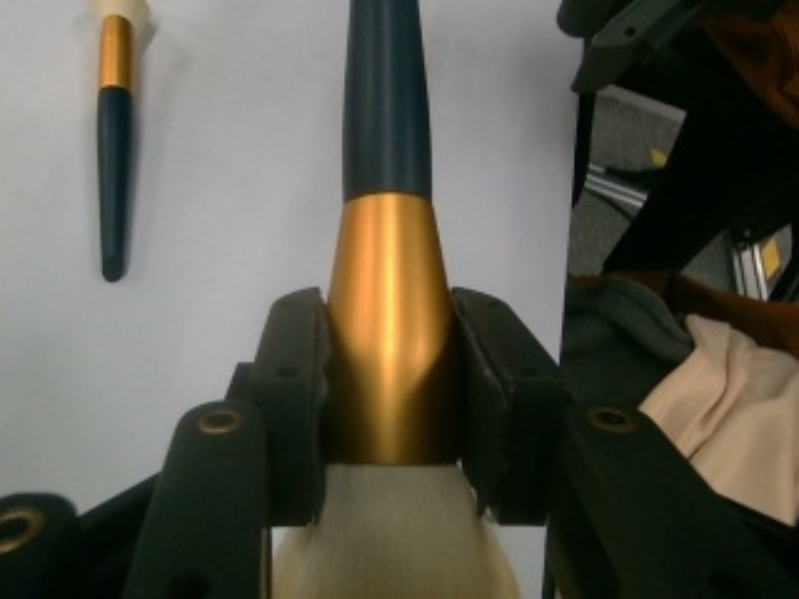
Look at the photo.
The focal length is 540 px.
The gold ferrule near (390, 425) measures 1.9 centimeters across.
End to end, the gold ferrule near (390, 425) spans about 4.1 centimeters.
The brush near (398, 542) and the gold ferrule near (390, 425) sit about 1.6 centimeters from each other.
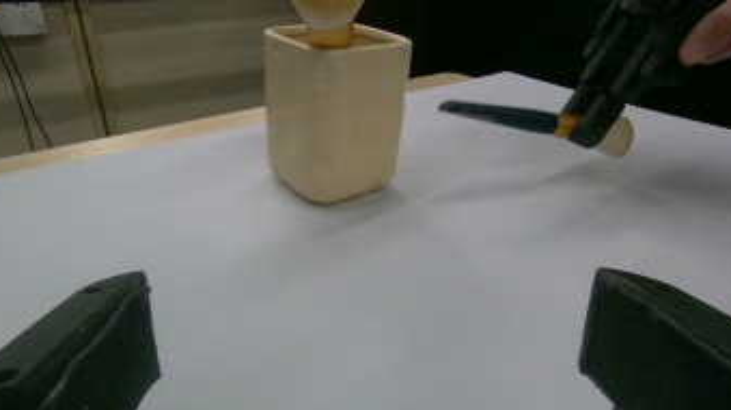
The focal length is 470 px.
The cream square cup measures 9.5 centimeters across.
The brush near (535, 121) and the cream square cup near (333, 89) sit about 17.0 centimeters from each other.
